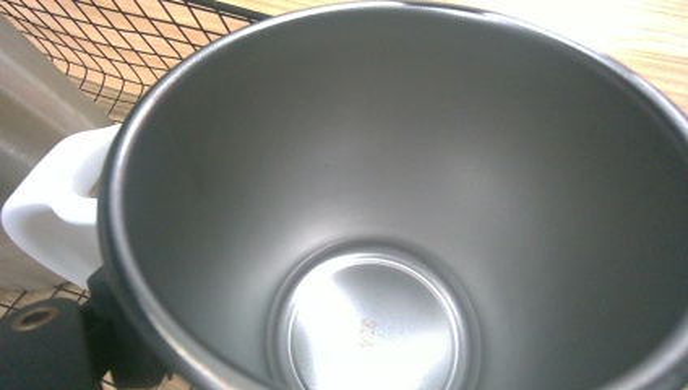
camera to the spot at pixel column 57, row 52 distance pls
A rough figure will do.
Roughly 22 centimeters from the viewpoint.
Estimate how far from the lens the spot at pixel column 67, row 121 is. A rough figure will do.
Depth: 13 centimeters.
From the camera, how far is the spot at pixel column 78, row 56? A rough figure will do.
Close to 22 centimeters.
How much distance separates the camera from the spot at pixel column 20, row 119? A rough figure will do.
Estimated at 11 centimeters.
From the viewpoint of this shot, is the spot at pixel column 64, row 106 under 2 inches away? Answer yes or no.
no
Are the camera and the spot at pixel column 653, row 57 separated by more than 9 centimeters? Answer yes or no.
yes
